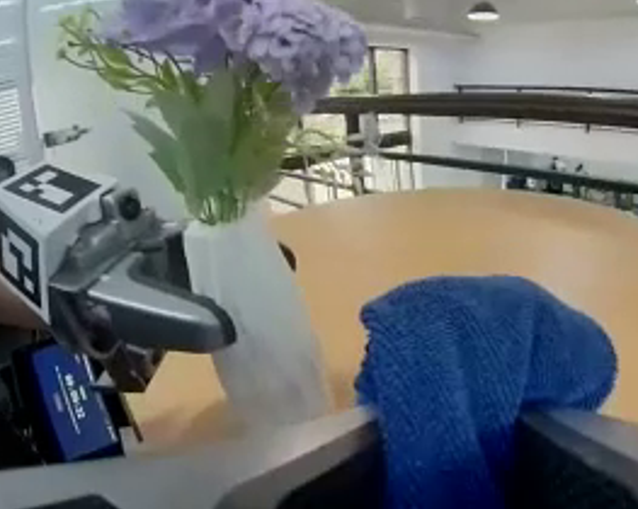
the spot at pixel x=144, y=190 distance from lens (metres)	1.98
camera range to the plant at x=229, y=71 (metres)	0.18
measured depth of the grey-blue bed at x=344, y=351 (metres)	Not in view.
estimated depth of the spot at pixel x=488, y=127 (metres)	6.63
